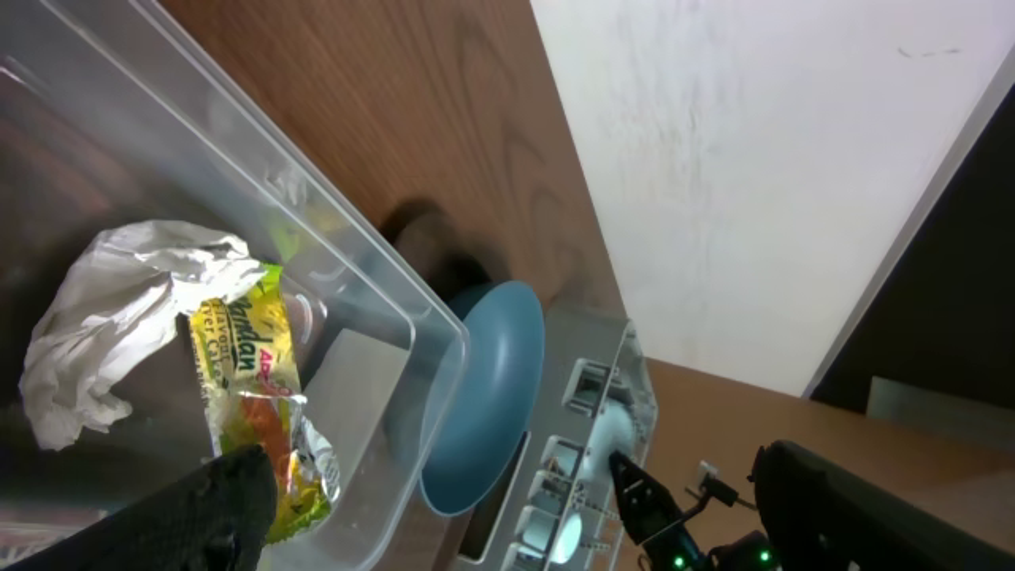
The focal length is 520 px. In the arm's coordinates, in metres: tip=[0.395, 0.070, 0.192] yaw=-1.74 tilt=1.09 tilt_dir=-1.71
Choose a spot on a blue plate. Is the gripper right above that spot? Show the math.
Blue plate: at (498, 310)
Going straight down, the gripper lands at: (0, 268)
Error right in the image ≈ 0.307 m
Error up in the image ≈ -0.146 m
Image right, in the arm's axes = (cos(yaw), sin(yaw)) = (cos(-1.74), sin(-1.74)) = (-0.168, -0.986)
Image up, in the arm's axes = (-sin(yaw), cos(yaw)) = (0.986, -0.168)
Move = error right × image right + error up × image up = 0.307 × (-0.168, -0.986) + (-0.146) × (0.986, -0.168) = (-0.196, -0.278) m
Goal = tip + move = (0.395, 0.070) + (-0.196, -0.278) = (0.199, -0.208) m
Length of the move = √((-0.196)² + (-0.278)²) = 0.340 m
Lined up (within 0.02 m)? 0.340 ≥ 0.02, so no
